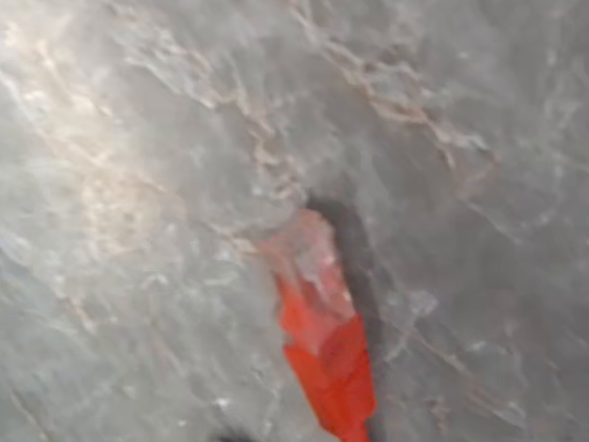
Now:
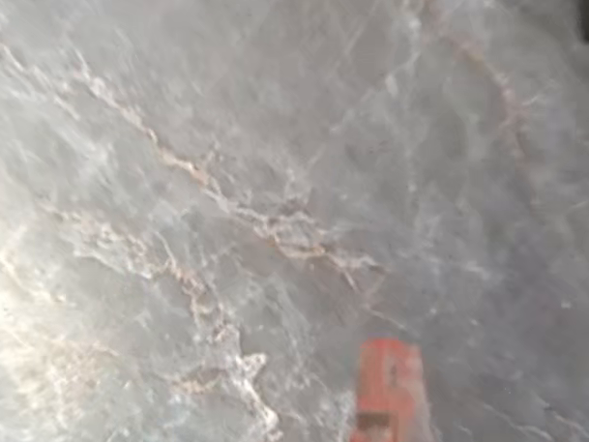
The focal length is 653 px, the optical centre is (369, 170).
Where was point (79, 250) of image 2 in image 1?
[132, 56]
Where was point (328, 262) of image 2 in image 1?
[427, 133]
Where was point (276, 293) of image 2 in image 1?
[358, 157]
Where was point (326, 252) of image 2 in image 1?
[427, 120]
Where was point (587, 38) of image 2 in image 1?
out of view
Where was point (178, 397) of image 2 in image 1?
[226, 254]
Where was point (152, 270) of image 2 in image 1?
[215, 98]
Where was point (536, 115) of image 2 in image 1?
out of view
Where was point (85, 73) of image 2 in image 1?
out of view
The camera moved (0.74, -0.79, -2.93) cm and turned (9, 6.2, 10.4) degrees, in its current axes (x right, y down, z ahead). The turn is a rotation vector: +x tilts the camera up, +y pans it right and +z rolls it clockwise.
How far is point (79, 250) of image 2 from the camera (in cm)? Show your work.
In image 1: (132, 56)
Lens distortion: small, but non-square pixels can throw off triangulation
Depth ≈ 13.4 cm
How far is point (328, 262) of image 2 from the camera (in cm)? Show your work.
In image 1: (427, 133)
Lens distortion: small
Without the rotation = (427, 133) rotated by (-9, -6.2, -10.4) degrees = (358, 232)
Disparity in x = 358 - 328 = 30 px
Pixels from centre = 358 - 369 = -11 px
Depth = (focal length * move right - pixels from centre * move ahead) / disparity = (653 * 0.74 - (-11) * (-2.93)) / 30 = (483.22 - 32.23) / 30 = 450.99 / 30 = 15.0 cm
